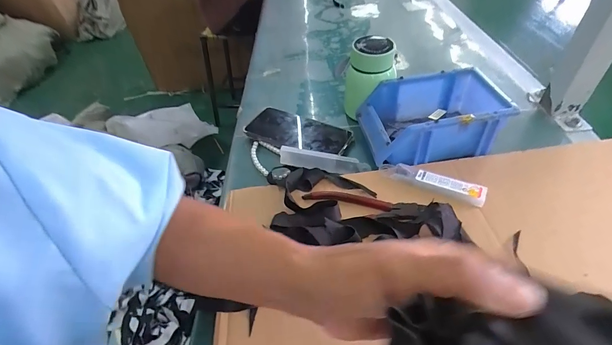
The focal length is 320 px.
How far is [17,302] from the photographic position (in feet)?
0.584

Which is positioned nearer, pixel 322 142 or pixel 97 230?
pixel 97 230

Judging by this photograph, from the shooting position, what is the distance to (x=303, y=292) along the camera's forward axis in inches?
7.10

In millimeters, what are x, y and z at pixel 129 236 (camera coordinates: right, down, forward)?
(-120, 43, 216)

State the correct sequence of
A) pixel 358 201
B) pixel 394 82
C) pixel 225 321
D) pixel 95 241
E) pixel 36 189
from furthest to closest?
pixel 394 82
pixel 358 201
pixel 225 321
pixel 95 241
pixel 36 189

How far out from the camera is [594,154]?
1.317ft

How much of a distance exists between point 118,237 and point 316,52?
67.5 centimetres

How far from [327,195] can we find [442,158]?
0.558ft

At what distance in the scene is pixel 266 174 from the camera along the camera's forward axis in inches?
17.79

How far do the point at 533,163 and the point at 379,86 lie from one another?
0.231 meters

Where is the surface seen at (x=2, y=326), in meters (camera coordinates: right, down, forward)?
(-0.169, 0.085, 0.175)

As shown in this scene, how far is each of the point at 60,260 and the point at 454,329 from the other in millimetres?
216

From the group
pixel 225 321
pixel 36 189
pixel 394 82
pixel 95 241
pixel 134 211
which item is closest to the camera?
pixel 36 189

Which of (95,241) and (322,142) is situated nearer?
(95,241)

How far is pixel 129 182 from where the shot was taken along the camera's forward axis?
0.235 metres

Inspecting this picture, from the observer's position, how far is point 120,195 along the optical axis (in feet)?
0.726

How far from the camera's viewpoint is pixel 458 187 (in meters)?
0.379

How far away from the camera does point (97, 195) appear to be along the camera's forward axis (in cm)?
20.6

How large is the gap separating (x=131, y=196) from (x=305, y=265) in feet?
0.456

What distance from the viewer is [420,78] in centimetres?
46.9

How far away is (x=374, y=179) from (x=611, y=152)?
11.74 inches

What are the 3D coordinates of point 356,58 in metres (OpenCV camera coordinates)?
(0.075, -0.168, 0.465)

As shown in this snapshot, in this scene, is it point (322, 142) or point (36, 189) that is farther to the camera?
point (322, 142)
